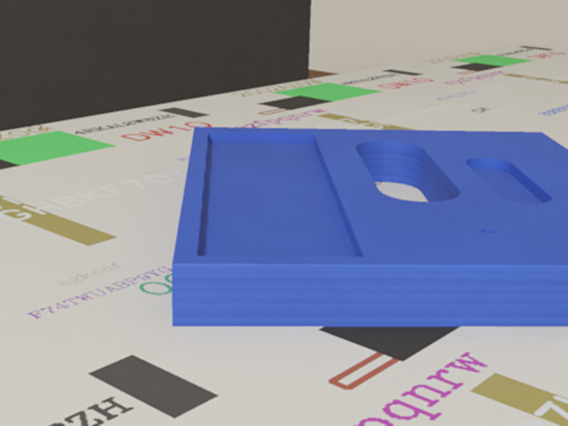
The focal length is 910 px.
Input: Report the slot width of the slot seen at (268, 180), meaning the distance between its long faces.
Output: Roughly 4.6 centimetres
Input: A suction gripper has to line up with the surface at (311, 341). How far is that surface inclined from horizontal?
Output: Roughly 0 deg
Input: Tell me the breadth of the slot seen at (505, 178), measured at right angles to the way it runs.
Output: Roughly 1.8 centimetres
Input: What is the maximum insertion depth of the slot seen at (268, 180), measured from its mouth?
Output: Roughly 0.5 centimetres
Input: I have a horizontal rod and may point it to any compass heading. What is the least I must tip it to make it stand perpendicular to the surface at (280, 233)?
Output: Roughly 90 deg
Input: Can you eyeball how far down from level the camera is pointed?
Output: Roughly 18 deg
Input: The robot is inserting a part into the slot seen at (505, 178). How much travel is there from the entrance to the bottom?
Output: Roughly 0.4 centimetres
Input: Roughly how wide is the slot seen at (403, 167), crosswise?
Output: Roughly 2.8 centimetres
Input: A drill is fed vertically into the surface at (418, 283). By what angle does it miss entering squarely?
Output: Roughly 90 deg
